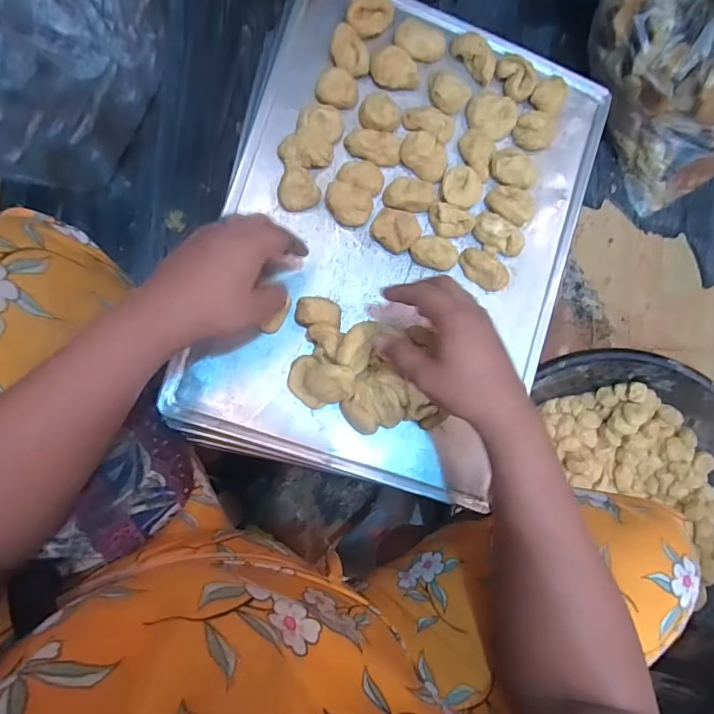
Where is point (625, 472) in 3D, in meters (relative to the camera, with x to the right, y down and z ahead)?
(0.464, 0.202, 0.769)

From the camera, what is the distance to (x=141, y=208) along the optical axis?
0.828 m

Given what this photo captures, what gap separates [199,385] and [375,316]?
6.80 inches

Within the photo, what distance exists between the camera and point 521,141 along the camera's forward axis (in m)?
0.481

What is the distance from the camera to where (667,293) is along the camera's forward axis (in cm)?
89.4

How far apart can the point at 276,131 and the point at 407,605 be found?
1.486 ft

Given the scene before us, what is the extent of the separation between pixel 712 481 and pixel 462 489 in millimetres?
611

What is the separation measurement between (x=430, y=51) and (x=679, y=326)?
2.457 feet

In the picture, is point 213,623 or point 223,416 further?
point 223,416

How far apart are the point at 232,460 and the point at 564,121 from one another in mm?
644

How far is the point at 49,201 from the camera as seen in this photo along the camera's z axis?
805 mm

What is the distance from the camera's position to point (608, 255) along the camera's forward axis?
34.78 inches

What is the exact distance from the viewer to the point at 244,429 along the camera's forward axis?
430 mm

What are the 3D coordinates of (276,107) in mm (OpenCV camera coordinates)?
(-72, -228, 467)

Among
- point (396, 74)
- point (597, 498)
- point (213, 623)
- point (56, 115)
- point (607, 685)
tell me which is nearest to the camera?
point (213, 623)

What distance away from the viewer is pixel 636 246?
887 millimetres

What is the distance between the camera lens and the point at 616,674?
0.919 ft

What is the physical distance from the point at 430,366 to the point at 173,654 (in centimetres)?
23.4

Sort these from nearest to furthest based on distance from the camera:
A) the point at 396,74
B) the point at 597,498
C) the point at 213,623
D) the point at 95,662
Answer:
the point at 95,662
the point at 213,623
the point at 597,498
the point at 396,74

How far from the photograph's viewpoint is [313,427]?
435mm

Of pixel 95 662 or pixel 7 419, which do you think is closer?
pixel 95 662

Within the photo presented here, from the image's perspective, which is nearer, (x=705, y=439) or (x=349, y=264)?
(x=349, y=264)

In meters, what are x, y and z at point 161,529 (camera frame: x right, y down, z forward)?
(-0.169, 0.153, 0.412)
